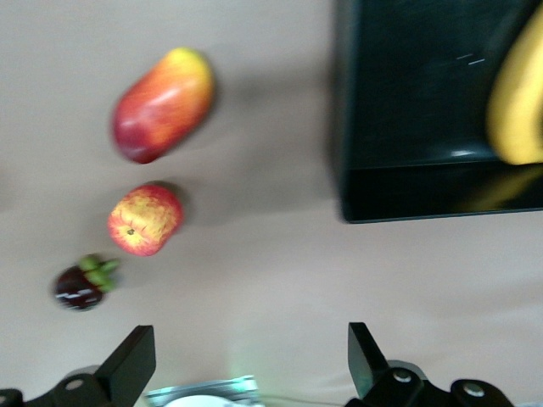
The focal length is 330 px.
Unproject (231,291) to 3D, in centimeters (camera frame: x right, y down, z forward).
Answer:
(-6.2, 12.2, 47.8)

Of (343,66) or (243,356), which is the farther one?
(243,356)

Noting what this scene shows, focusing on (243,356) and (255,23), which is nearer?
(255,23)

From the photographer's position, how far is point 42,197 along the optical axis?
0.382 m

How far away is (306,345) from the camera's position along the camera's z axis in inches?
21.73

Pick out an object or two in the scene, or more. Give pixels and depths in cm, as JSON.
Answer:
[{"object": "small dark mangosteen", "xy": [83, 284], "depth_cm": 39.9}]

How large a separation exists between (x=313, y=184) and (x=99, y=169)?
0.809ft

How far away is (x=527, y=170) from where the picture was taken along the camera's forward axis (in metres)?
0.374

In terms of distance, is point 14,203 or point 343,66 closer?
point 343,66

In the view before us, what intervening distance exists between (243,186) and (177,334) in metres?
0.282

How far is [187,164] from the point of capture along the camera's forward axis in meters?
0.374

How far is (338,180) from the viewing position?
0.296 metres

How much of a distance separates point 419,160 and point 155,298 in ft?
1.319

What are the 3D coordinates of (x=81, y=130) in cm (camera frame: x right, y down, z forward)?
(-20.3, -8.2, 34.5)

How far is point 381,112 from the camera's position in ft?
1.175

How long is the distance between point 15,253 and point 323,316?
437 millimetres

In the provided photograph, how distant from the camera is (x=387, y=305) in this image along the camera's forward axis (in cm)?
51.6

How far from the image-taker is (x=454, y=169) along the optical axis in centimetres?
38.3
